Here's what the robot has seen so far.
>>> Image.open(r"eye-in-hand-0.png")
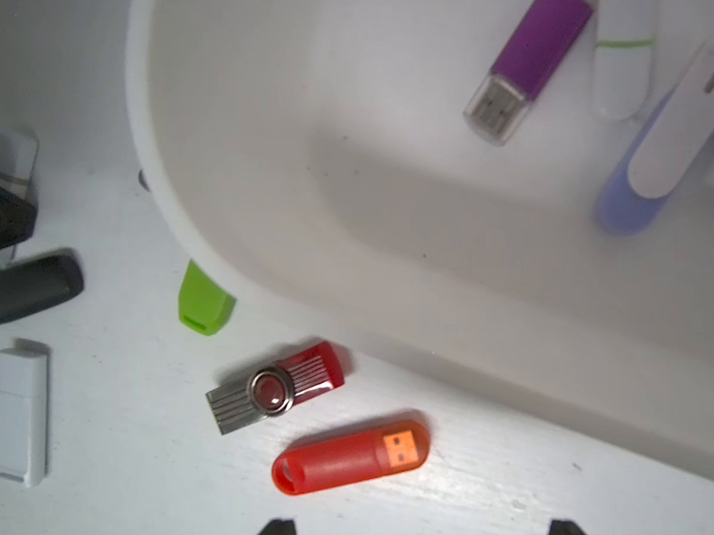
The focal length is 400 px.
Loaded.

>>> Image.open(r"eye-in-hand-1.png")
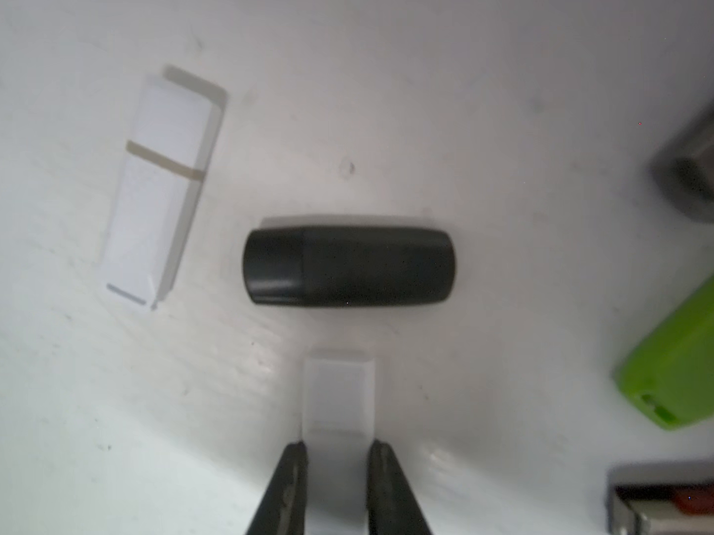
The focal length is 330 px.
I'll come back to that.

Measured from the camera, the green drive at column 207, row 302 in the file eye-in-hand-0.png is 15.0 centimeters away.
